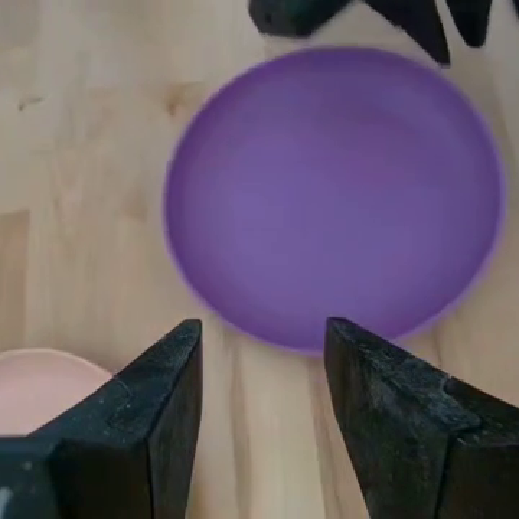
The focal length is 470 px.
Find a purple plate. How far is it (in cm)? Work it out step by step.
Position in the image: (336, 186)
Edge pixels: (167, 228), (500, 168)
Size in pixels = √((500 − 167)² + (228 − 168)²) = 338 px
True size ≈ 19.3 cm
Distance from the camera = focal length × true size / size in pixels = 470 × 19.3 / 338 = 26.8 cm
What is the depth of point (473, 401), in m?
0.066
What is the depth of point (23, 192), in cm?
35.0
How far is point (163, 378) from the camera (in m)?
0.075
